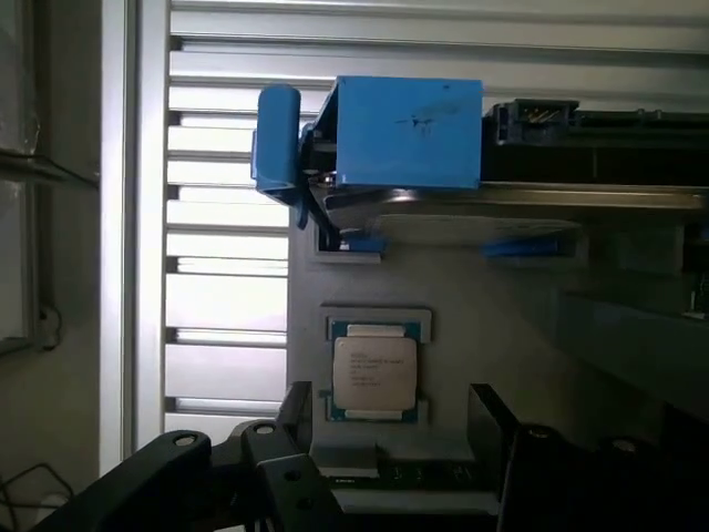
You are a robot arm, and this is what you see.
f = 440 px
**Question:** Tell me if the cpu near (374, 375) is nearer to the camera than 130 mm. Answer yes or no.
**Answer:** no

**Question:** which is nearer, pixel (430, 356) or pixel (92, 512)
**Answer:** Going with pixel (92, 512).

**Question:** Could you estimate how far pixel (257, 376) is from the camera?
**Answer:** Approximately 244 mm.

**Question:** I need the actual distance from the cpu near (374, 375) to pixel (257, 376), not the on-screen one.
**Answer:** They're about 69 mm apart.

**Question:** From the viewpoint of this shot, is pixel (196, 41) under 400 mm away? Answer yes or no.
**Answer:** yes

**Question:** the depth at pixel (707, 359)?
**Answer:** It's roughly 126 mm from the lens.

